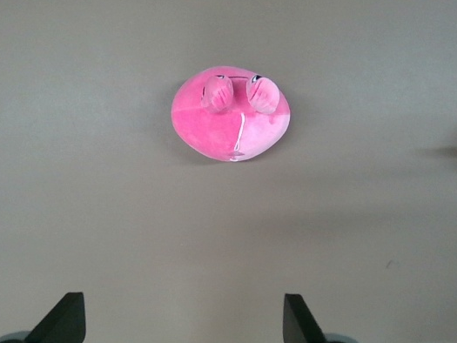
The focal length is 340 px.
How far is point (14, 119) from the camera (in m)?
0.62
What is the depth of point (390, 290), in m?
0.67
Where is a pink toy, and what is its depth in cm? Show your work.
Location: (229, 117)
Edge pixels: (175, 96), (285, 132)
Size in the image = sqrt((285 - 175)^2 + (132 - 96)^2) = 116 px
Actual size: about 18.3 cm
Depth = focal length * actual size / size in the image = 340 * 18.3 / 116 = 53.6 cm
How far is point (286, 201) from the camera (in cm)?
64.1
